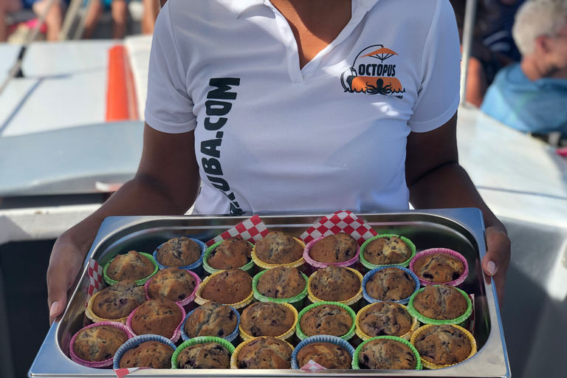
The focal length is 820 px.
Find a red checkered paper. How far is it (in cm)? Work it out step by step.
Position in the image: (339, 227)
Endpoints: (301, 234), (377, 232)
Size in pixels = sqrt((377 - 301)**2 + (234 - 232)**2) = 76 px
Physical size ~ 10.4 cm
Depth = focal length * physical size / size in pixels = 820 * 10.4 / 76 = 112.2 cm
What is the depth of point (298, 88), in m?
1.10
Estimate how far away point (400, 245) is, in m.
1.10
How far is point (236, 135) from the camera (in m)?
1.11
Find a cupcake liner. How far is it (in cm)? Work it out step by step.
Position in the image: (389, 337)
Endpoints: (354, 351), (416, 350)
Size in pixels = sqrt((416 - 354)**2 + (351 - 350)**2) = 62 px
Physical size ~ 7.1 cm
Depth = focal length * physical size / size in pixels = 820 * 7.1 / 62 = 93.9 cm
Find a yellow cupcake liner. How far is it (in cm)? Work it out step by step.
Position in the image: (243, 345)
Endpoints: (230, 357), (289, 342)
Size in pixels = sqrt((289 - 230)**2 + (357 - 342)**2) = 61 px
Physical size ~ 7.0 cm
Depth = focal length * physical size / size in pixels = 820 * 7.0 / 61 = 94.1 cm
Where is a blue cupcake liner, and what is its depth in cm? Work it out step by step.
Position in the image: (136, 342)
Endpoints: (114, 354), (166, 337)
Size in pixels = sqrt((166 - 114)**2 + (354 - 337)**2) = 55 px
Physical size ~ 6.4 cm
Depth = focal length * physical size / size in pixels = 820 * 6.4 / 55 = 95.4 cm
